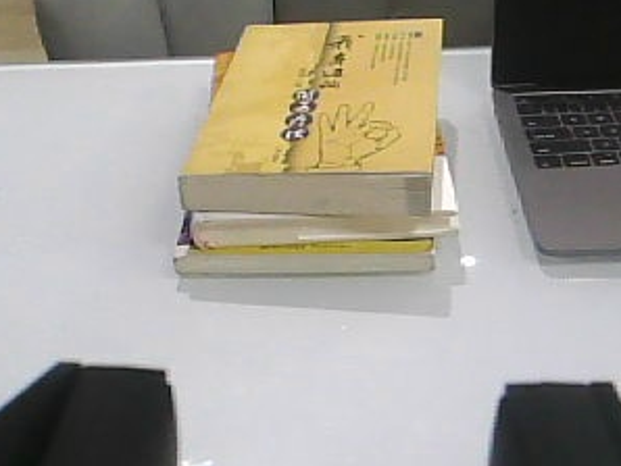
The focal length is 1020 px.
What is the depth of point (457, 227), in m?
0.601
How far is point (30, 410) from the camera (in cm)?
10.0
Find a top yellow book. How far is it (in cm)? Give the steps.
Location: (326, 109)
Opposite edges: (208, 112), (435, 117)
Apparent size = sqrt((435 - 208)**2 + (117 - 112)**2) = 227 px
Physical size ~ 14.4 cm
Distance from the camera = focal length * physical size / apparent size = 1020 * 14.4 / 227 = 64.7 cm
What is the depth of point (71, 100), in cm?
80.2
